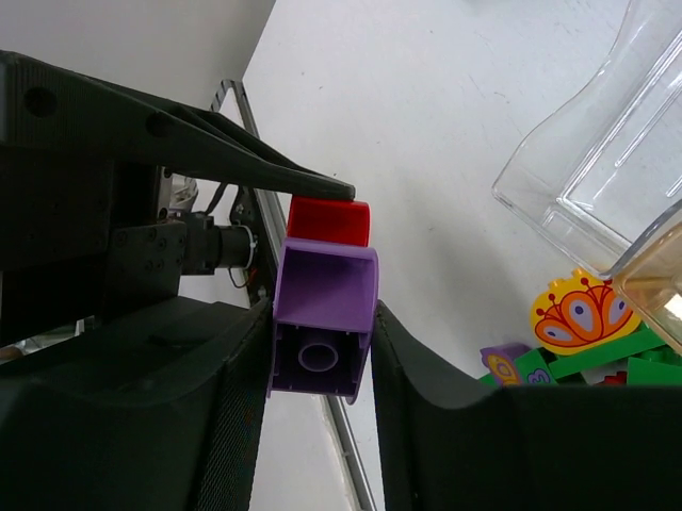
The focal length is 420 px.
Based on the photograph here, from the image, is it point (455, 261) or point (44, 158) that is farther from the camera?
point (455, 261)

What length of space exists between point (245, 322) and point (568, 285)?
195 millimetres

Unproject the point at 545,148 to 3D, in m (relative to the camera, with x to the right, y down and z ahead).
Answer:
(0.137, -0.076, 0.279)

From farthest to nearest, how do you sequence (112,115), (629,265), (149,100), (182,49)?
(182,49), (629,265), (149,100), (112,115)

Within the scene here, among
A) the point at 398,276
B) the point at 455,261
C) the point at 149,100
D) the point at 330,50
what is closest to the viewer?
the point at 149,100

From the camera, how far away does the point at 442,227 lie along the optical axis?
349 millimetres

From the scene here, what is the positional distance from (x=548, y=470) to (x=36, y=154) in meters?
0.149

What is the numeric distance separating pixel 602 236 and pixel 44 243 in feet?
0.920

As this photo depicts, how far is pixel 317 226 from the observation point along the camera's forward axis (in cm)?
16.8

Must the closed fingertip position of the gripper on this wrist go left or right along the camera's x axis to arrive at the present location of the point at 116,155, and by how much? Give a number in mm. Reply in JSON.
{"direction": "left", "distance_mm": 63}

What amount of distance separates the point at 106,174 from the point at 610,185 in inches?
10.44

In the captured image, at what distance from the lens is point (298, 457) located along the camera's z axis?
527 millimetres

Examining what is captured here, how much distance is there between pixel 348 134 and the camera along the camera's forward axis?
454 millimetres

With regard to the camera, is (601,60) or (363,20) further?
(363,20)

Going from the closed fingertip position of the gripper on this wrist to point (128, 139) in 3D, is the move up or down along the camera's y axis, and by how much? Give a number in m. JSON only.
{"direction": "up", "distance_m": 0.054}

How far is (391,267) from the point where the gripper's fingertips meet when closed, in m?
0.256

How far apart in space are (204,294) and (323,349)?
73.2 centimetres

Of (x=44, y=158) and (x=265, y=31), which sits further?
(x=265, y=31)

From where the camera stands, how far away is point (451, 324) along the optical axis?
0.341 meters

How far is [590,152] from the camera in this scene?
10.09 inches

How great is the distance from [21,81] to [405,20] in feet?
1.191

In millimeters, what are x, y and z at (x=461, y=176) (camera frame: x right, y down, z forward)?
(97, -69, 335)

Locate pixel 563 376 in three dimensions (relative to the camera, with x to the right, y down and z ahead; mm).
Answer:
(128, 66, 238)

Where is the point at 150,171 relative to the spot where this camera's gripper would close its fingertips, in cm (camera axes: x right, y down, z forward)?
(-7.9, -5.7, 3.5)

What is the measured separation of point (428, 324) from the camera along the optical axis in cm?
36.1

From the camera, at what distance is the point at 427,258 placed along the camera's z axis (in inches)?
14.25

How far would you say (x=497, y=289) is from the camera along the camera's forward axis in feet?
1.011
